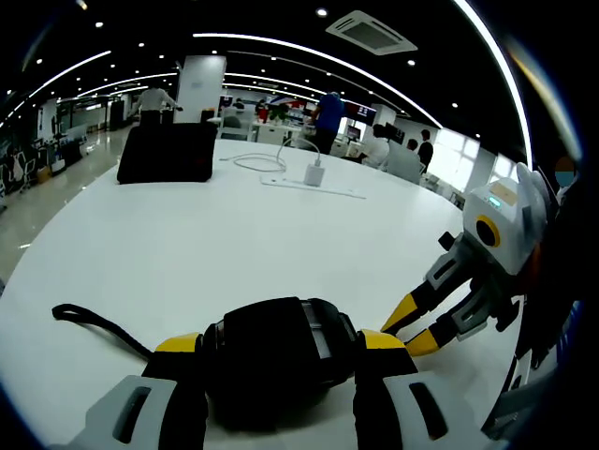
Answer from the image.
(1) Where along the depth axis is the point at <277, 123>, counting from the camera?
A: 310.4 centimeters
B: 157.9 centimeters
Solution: A
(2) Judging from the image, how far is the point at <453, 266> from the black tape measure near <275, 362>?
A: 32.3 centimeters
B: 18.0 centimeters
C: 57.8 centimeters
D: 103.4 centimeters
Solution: B
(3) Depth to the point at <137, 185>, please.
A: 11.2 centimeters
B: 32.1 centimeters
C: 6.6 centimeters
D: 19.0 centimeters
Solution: B
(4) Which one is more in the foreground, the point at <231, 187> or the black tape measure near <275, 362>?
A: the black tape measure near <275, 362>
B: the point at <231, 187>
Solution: A
